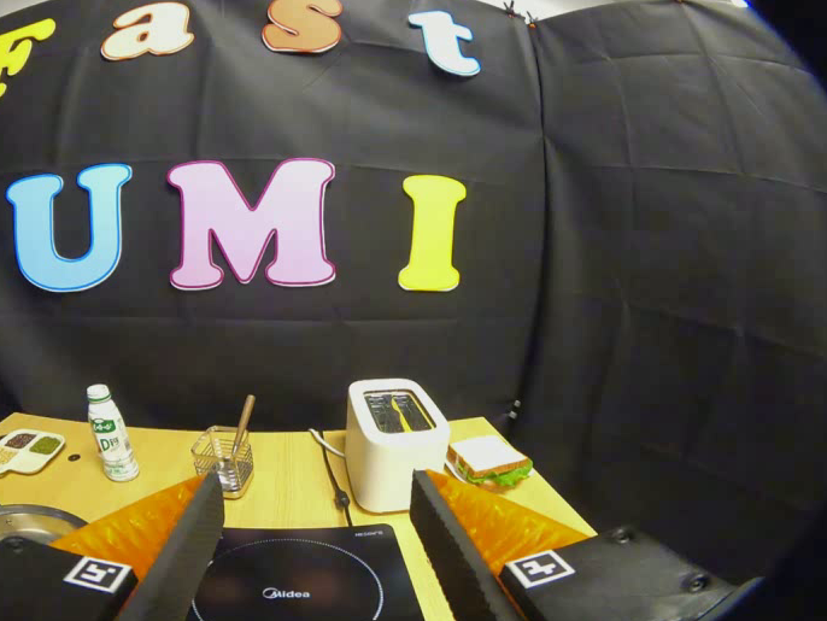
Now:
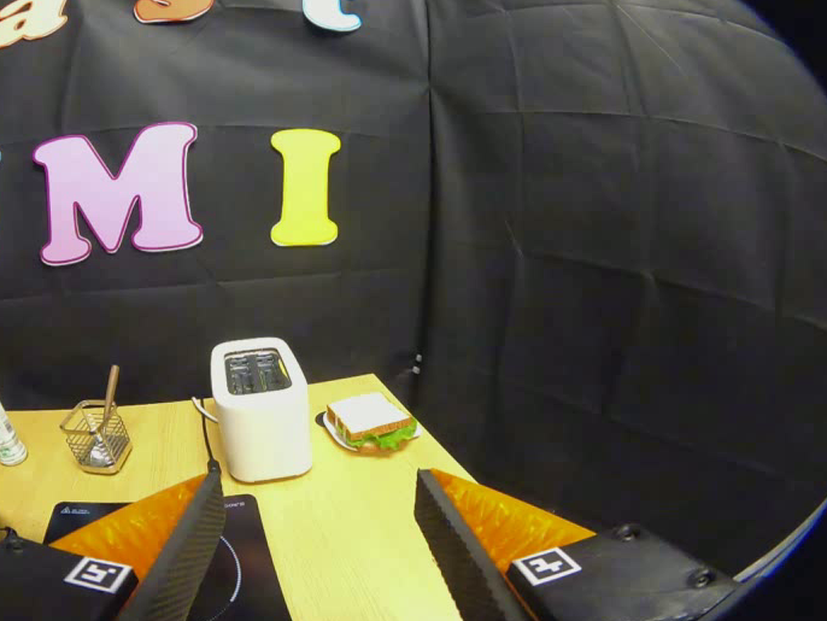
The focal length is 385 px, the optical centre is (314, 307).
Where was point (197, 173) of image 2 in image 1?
[333, 211]
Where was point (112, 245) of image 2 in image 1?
[245, 275]
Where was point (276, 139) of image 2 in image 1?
[408, 184]
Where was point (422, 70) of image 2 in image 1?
[536, 118]
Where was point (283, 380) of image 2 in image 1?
[422, 421]
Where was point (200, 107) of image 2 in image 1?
[336, 145]
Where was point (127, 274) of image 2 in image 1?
[255, 304]
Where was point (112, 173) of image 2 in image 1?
[250, 204]
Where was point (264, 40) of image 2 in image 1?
[391, 79]
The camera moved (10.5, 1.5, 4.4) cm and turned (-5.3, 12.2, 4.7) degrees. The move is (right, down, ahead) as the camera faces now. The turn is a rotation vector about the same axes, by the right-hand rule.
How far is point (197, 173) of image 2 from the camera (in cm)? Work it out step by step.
In image 1: (333, 211)
Lens distortion: too large to triangulate
Depth ≈ 82.0 cm
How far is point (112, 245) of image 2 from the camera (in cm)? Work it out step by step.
In image 1: (245, 275)
Lens distortion: too large to triangulate
Depth ≈ 78.1 cm
